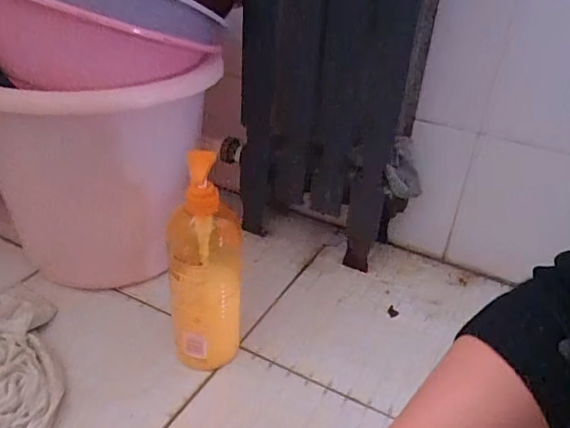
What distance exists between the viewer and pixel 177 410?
1.864 feet

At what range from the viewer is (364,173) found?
0.714 m

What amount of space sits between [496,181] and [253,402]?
437 millimetres

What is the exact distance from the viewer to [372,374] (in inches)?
24.78

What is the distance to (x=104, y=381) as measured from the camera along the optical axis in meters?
0.596

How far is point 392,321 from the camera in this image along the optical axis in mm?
709

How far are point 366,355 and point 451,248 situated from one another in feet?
0.818

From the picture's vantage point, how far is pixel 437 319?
2.355ft

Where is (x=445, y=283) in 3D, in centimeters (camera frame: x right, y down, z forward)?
(24.0, 10.4, 78.2)

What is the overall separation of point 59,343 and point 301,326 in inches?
11.85

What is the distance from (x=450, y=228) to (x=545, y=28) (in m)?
0.297

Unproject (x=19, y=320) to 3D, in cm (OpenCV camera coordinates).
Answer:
(-31.2, 12.5, 61.3)

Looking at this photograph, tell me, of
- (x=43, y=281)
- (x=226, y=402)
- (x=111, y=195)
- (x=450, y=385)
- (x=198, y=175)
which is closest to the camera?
(x=450, y=385)

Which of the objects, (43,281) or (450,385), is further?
(43,281)

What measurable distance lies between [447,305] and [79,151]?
530mm

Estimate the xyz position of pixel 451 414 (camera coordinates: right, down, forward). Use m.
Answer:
(0.086, 0.104, 0.269)

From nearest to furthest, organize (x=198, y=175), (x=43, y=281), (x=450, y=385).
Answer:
(x=450, y=385), (x=198, y=175), (x=43, y=281)

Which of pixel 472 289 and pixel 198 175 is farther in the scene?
pixel 472 289

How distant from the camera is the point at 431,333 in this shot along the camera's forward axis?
69.6 cm

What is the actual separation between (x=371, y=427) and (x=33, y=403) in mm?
356

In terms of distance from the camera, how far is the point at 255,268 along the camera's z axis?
2.549 feet

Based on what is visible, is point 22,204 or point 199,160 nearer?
point 199,160

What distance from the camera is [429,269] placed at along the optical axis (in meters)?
0.806
